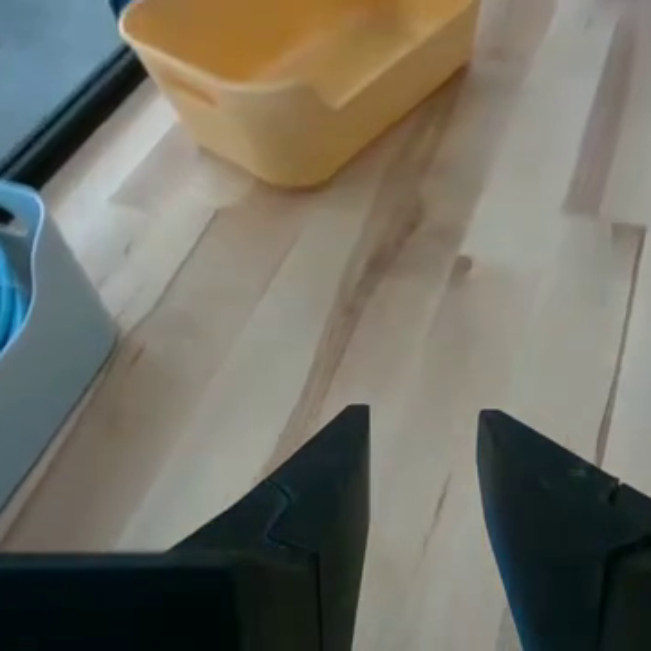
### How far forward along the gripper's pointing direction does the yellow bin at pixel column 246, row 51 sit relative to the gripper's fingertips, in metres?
~0.338 m

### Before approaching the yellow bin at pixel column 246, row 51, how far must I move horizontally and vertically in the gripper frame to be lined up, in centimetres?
left: 9.5 cm / up: 9.9 cm

